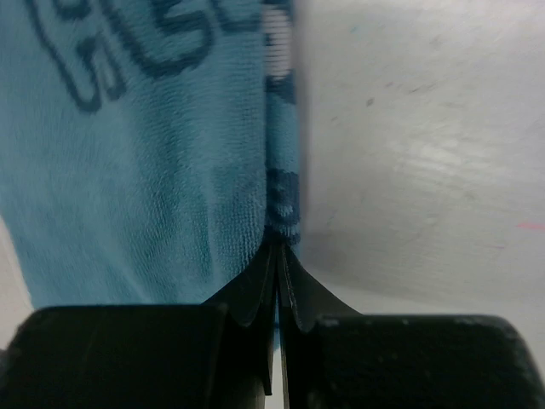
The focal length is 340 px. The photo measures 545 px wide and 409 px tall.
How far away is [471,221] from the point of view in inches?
5.17

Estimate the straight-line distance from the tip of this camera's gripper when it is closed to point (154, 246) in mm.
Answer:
55

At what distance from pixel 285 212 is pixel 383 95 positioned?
5.7 centimetres

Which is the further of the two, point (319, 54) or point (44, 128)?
point (44, 128)

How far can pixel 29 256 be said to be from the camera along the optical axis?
0.586ft

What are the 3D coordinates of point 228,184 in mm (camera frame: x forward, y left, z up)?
(129, 20, 10)

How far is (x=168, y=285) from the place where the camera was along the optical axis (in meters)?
0.158

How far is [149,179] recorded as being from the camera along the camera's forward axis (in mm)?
136

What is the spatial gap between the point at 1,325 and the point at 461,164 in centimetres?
29.8

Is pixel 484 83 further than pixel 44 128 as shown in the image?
No

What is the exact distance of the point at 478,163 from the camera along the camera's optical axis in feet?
0.397

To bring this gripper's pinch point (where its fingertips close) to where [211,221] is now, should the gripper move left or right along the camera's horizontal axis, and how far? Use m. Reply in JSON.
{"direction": "left", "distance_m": 0.026}

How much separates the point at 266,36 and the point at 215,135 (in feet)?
0.125

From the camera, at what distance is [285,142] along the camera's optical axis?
125 mm

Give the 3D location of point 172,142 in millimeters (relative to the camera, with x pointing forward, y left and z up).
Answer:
(129, 41, 26)

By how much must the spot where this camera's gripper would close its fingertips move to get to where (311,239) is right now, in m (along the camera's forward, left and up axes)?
(0.000, -0.016, 0.005)

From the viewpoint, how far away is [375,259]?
0.485 feet

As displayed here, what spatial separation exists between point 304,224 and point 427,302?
0.067m

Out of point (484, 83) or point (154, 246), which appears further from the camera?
point (154, 246)

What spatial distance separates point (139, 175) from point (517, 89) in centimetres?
14.0

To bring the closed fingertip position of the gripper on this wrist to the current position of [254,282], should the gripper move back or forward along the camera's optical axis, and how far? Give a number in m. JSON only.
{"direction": "back", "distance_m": 0.053}

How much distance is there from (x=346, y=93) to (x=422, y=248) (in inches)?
2.83

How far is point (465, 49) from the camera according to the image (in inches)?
4.17

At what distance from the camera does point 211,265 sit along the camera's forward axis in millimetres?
146

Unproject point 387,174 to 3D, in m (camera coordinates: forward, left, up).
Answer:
(0.129, -0.042, 0.014)
